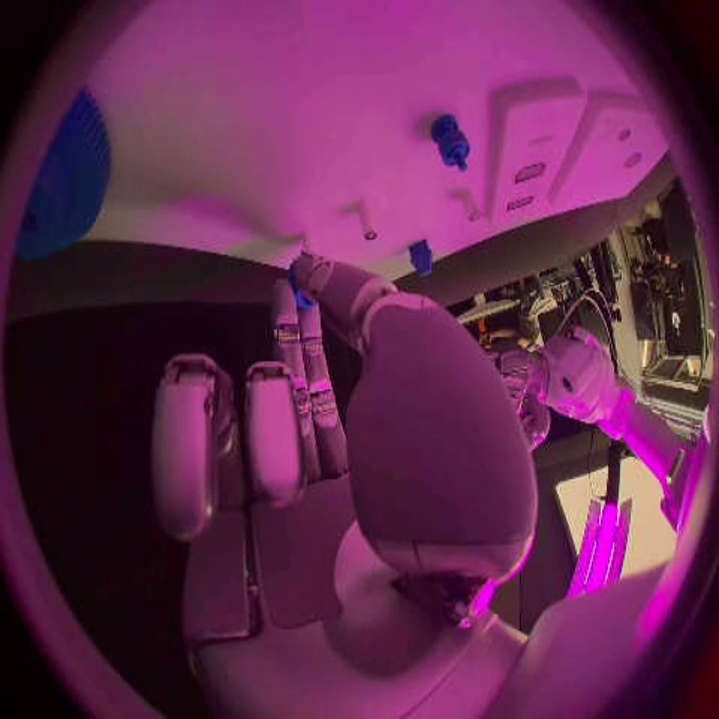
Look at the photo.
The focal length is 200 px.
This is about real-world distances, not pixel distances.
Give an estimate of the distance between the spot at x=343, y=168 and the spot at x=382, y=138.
2.3 centimetres or so.
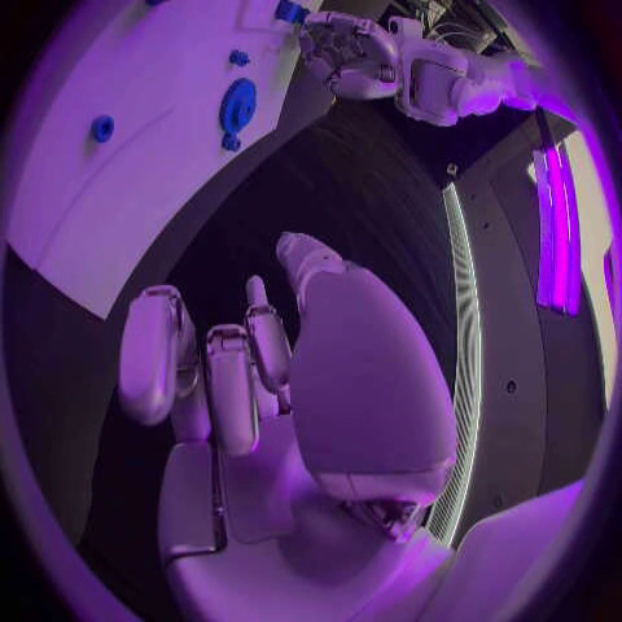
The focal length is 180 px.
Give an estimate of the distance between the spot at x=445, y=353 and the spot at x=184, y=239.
144.1 centimetres or so.
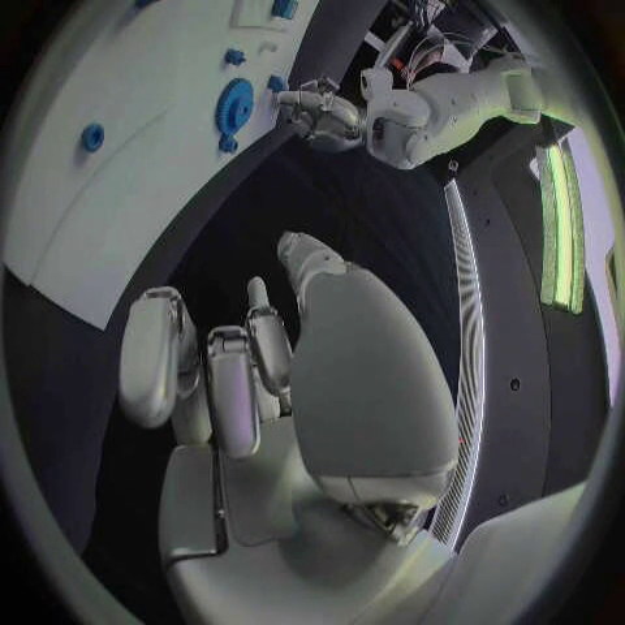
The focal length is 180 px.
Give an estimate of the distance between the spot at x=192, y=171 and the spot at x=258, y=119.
14.4 centimetres or so.
